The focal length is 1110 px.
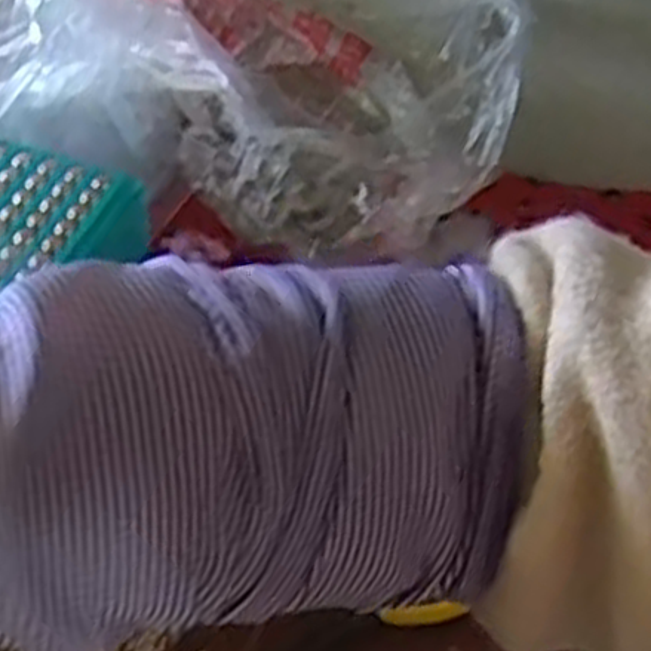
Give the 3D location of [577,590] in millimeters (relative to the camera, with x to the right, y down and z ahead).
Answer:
(67, 71, 292)

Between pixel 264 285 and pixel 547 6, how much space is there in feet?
1.126

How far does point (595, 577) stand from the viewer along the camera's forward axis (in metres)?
0.286

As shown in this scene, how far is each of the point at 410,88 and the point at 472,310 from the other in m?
0.346

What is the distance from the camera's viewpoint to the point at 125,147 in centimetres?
65.0

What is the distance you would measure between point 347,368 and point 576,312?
2.38 inches

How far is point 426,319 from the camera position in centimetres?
30.2

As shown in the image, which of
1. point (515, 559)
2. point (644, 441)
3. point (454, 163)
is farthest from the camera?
point (454, 163)

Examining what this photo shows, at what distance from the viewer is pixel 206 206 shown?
64.4 centimetres

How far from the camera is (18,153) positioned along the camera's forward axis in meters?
0.600

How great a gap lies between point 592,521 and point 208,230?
40.3cm

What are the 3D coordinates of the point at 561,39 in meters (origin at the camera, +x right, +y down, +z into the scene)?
(0.125, -0.152, 0.587)

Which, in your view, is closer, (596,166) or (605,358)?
(605,358)

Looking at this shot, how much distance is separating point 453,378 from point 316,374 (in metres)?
0.038

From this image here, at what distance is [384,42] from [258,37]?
0.247 ft

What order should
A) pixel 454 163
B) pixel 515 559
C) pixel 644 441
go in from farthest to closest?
1. pixel 454 163
2. pixel 515 559
3. pixel 644 441

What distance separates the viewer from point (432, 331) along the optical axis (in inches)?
11.74

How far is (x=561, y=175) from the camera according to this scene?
0.642 metres

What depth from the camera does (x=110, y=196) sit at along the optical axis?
58.1 cm

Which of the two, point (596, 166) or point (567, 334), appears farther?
point (596, 166)

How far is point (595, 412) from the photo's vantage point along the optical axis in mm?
273

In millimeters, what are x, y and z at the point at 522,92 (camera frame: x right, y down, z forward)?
(108, -128, 606)

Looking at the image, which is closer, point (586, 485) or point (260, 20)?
point (586, 485)
